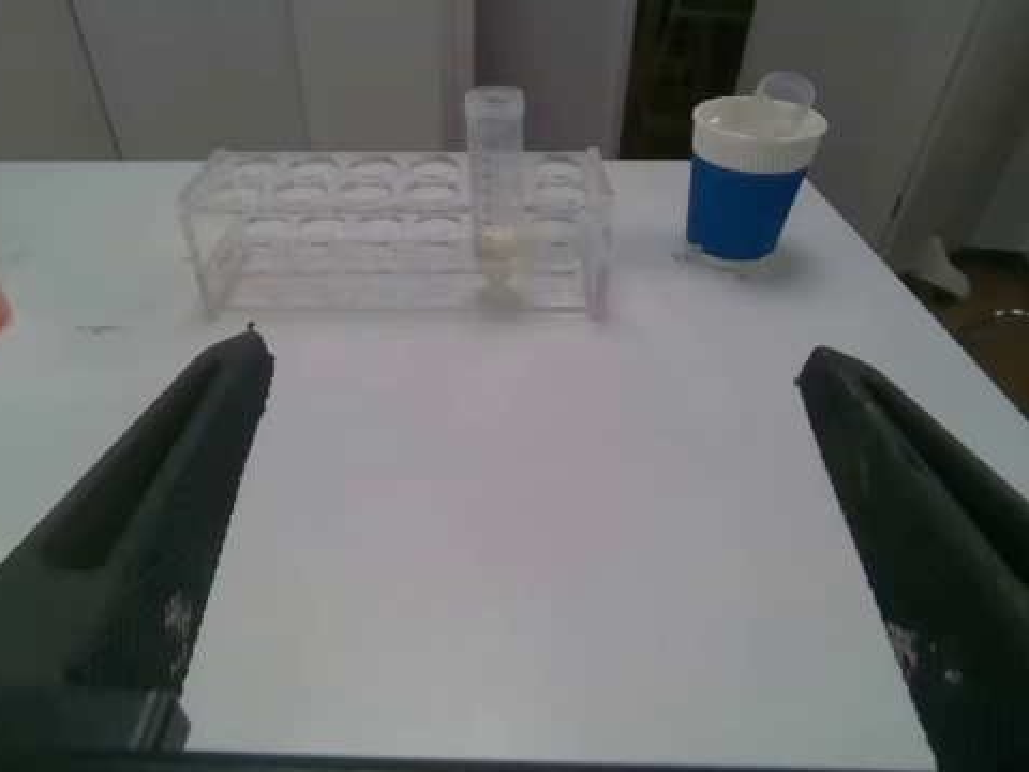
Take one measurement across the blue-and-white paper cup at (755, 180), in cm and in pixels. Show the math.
True size: about 9.8 cm
Opposite edges: (751, 264), (760, 106)
Size in pixels = sqrt((760 - 751)^2 + (264 - 106)^2) = 158 px
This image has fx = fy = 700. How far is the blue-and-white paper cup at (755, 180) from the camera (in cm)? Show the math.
Depth = focal length * true size / size in pixels = 700 * 9.8 / 158 = 43.4 cm
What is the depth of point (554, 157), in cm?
42.3
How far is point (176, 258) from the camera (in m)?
0.472
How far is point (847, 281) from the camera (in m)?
0.444
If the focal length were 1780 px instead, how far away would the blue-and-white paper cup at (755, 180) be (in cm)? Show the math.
Depth = focal length * true size / size in pixels = 1780 * 9.8 / 158 = 110.4 cm
